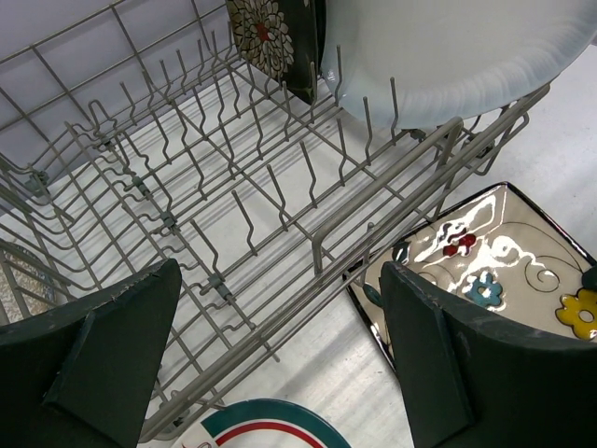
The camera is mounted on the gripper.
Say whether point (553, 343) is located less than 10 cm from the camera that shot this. Yep
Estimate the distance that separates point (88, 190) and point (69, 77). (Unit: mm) The distance is about 150 mm.
